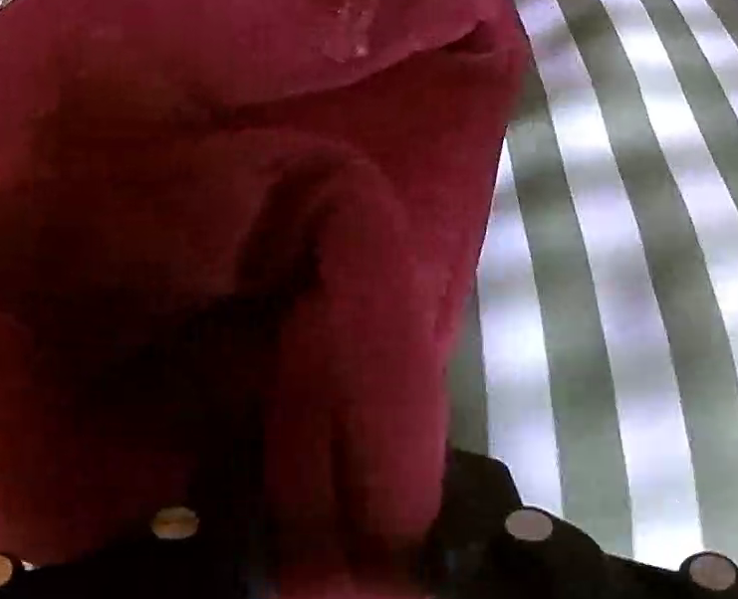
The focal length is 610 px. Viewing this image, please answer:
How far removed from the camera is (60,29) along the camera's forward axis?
0.24 meters

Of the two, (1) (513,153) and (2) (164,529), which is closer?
(2) (164,529)

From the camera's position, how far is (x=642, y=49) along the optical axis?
0.16 m

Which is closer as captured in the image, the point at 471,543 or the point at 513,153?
the point at 471,543

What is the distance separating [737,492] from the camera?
10.2cm

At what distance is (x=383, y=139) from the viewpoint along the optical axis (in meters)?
0.15

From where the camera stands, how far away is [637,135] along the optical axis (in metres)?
0.15

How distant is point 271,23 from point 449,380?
0.14m

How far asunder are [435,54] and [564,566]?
5.87 inches

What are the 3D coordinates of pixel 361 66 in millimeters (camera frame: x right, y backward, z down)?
(-2, -176, -70)

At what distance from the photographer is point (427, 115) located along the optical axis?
0.16 metres

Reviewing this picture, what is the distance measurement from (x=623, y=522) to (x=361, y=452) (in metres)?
0.06

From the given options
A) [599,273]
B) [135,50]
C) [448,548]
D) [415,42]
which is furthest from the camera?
[135,50]

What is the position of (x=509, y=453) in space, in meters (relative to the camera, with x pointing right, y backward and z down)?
(0.029, -0.121, 0.032)

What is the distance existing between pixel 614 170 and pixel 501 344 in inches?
2.21

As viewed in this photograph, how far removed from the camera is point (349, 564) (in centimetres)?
9.3

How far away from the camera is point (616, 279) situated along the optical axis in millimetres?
134

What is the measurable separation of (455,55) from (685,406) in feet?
0.39

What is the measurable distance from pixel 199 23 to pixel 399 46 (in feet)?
0.28

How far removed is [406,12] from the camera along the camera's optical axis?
18.1cm

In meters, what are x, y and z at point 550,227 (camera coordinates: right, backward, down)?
(0.044, -0.144, -0.017)

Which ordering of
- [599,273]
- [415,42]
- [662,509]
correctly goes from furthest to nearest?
[415,42], [599,273], [662,509]
